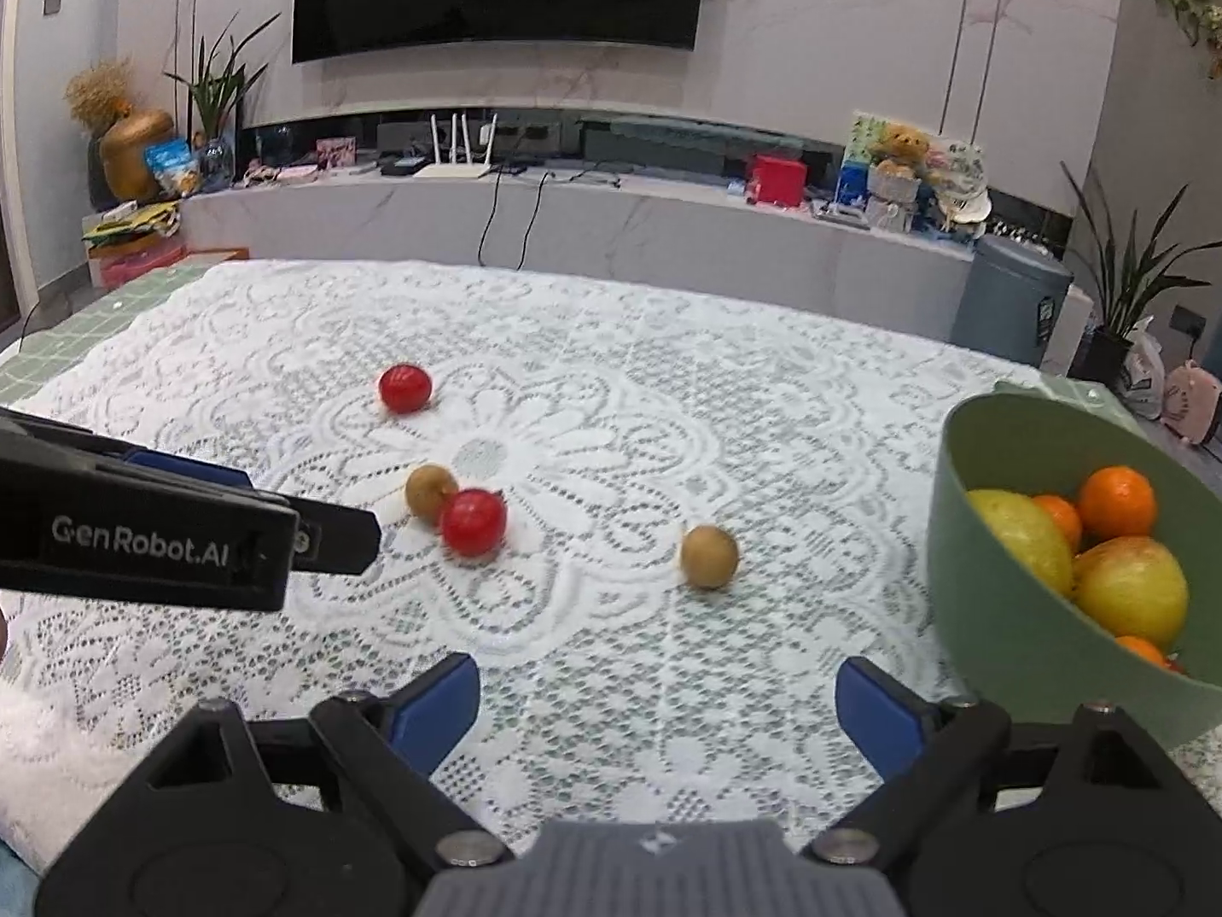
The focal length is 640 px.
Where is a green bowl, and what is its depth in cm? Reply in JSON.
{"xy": [1021, 647], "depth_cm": 19.3}
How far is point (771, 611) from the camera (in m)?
0.270
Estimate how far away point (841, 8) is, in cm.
126.9
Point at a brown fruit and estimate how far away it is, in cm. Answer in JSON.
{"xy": [429, 486], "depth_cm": 27.7}
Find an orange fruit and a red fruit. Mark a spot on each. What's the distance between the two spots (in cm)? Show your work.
Orange fruit: pixel (1117, 505), depth ≈ 26.3 cm
Red fruit: pixel (472, 520), depth ≈ 26.4 cm
Offset in the image plane ≈ 31.0 cm
Depth offset = 26.4 - 26.3 = 0.1 cm
Total distance = sqrt(offset in the image plane^2 + depth offset^2) = sqrt(31.0^2 + 0.1^2) = 31.0 cm
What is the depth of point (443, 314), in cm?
48.4
